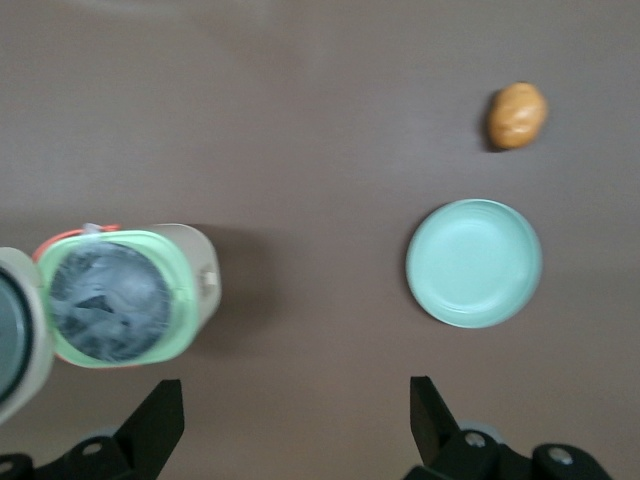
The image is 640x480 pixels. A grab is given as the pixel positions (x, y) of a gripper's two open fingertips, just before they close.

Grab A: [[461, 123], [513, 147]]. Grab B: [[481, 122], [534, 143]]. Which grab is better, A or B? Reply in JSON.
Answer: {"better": "B", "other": "finger_hits_object"}

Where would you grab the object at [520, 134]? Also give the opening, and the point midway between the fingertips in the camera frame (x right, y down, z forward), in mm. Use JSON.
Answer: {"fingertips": [[485, 104], [540, 130]], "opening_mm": 89, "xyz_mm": [270, -176, 545]}

